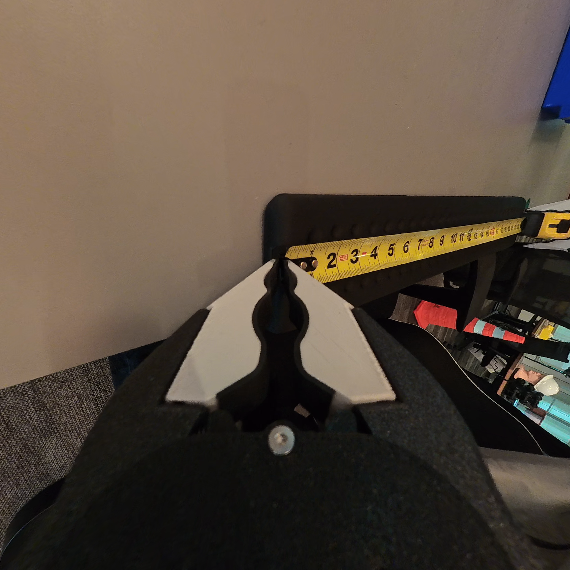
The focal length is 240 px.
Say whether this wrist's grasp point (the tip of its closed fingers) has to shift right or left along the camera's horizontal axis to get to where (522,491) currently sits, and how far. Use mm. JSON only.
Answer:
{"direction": "right", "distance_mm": 231}

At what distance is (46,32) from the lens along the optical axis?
8.2cm

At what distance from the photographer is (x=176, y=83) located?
10.8 centimetres

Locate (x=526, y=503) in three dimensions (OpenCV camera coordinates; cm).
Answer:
(23.2, 21.0, 23.0)

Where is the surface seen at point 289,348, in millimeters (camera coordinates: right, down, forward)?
(5, 60, 226)

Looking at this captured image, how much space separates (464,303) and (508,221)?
0.630ft

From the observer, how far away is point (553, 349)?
2.636 meters

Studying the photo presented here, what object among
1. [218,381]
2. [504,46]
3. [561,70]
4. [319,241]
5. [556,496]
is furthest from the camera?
[561,70]

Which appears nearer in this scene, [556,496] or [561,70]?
[556,496]

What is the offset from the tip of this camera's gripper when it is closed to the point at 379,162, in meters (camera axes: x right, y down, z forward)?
(0.081, -0.091, 0.053)

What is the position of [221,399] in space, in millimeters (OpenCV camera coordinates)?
(-17, 30, 64)

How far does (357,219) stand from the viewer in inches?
7.41

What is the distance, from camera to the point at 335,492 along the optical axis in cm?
4.4

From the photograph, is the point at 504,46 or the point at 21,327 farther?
the point at 504,46

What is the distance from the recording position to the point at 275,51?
0.128 m

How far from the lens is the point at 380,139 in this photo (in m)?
0.199

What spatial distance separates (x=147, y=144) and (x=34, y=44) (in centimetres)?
4.0

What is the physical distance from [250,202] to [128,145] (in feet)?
0.211

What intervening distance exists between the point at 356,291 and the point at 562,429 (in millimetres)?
6180

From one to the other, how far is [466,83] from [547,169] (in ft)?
1.758

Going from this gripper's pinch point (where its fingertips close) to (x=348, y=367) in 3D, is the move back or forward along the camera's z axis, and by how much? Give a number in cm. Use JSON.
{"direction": "back", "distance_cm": 8.1}

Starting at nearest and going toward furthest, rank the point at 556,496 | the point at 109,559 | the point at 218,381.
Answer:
1. the point at 109,559
2. the point at 218,381
3. the point at 556,496

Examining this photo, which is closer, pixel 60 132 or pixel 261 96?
pixel 60 132

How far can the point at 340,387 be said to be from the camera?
0.066m

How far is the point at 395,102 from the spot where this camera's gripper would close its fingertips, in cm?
16.6

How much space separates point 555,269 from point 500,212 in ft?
4.100

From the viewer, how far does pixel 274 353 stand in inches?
8.65
